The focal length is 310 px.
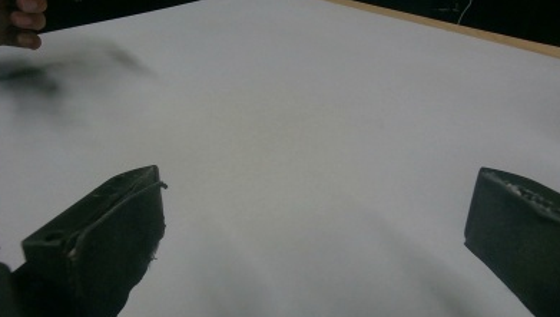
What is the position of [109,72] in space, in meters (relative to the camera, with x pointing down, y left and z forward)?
(-0.097, 0.193, 0.353)

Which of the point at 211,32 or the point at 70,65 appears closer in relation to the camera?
the point at 70,65

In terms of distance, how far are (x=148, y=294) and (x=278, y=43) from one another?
1.085 ft

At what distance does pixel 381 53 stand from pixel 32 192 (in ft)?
1.168

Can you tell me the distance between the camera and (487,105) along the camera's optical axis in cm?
27.2

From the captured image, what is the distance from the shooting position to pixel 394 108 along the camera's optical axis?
274 millimetres

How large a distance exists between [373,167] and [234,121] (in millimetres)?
122

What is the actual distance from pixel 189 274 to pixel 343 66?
10.53 inches

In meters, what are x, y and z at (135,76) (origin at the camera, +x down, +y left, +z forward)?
(-0.089, 0.158, 0.340)

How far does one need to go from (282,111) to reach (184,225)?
137 millimetres

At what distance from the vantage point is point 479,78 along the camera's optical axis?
0.310m

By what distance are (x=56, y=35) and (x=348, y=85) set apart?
0.433 meters

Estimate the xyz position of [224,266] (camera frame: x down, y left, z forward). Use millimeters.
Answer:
(57, 29, 164)

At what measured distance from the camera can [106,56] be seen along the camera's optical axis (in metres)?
0.386

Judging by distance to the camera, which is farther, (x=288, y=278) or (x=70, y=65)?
(x=70, y=65)

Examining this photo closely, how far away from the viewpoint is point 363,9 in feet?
1.807

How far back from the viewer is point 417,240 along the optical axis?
0.561 feet

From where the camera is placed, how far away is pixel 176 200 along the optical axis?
7.91 inches

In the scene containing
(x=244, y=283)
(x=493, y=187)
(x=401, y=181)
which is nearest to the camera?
(x=493, y=187)

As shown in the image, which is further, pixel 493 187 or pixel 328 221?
pixel 328 221

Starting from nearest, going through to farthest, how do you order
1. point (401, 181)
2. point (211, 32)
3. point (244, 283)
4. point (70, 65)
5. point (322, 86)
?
point (244, 283)
point (401, 181)
point (322, 86)
point (70, 65)
point (211, 32)

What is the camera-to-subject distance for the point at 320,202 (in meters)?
0.194

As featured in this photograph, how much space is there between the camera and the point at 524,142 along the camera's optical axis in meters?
0.232
